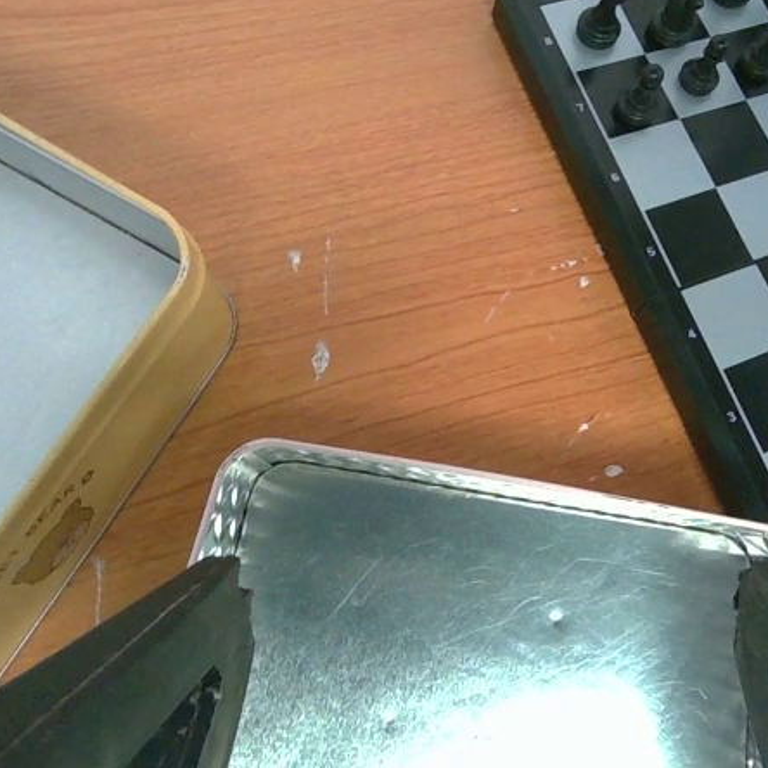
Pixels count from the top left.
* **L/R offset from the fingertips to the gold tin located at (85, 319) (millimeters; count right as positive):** -138
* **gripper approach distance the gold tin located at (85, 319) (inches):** 5
